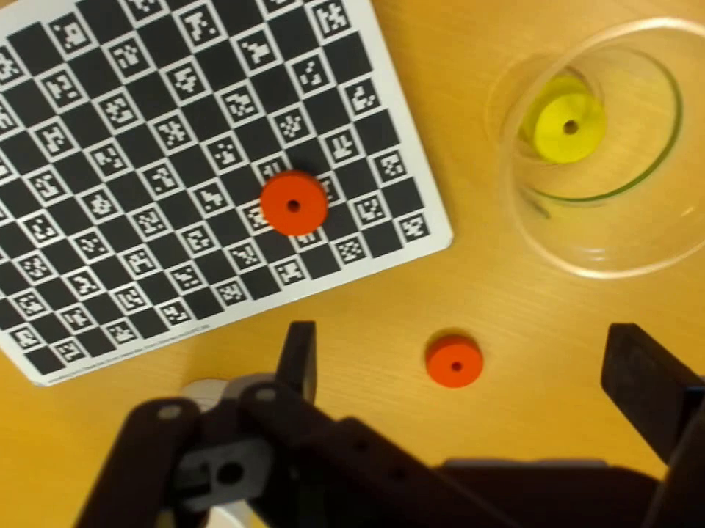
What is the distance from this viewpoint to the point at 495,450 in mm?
398

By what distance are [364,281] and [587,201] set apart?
5.54 inches

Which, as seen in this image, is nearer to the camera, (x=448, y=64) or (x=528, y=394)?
(x=448, y=64)

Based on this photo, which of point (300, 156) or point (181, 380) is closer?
point (300, 156)

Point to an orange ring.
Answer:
[450, 355]

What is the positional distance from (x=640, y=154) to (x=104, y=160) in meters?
0.295

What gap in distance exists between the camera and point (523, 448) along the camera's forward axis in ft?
1.299

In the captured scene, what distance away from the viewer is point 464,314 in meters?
0.347

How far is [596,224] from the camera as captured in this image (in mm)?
318

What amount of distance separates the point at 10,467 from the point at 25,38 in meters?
0.323

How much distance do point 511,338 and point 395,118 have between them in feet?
0.548

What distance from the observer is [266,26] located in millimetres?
261

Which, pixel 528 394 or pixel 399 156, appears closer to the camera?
pixel 399 156

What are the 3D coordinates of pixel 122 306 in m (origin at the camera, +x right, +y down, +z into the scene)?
(-0.144, 0.027, 0.340)

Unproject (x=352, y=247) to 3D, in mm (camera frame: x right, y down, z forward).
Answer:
(0, -10, 319)

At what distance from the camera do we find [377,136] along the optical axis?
0.941 feet

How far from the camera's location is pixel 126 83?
0.274m

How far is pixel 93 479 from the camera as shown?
42.0 cm
